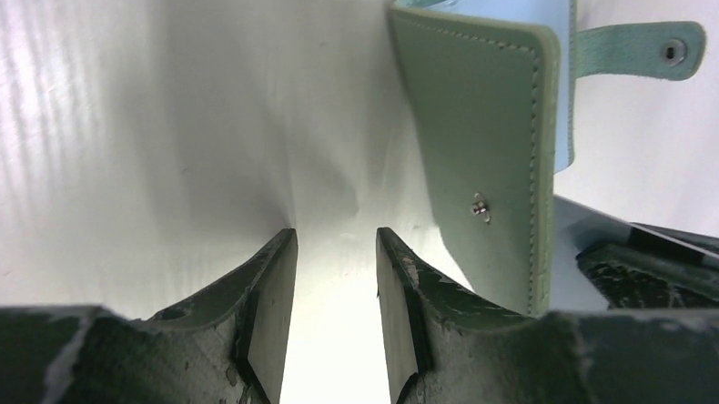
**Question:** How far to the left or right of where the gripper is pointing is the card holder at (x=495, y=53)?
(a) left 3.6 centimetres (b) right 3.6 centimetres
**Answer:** (b)

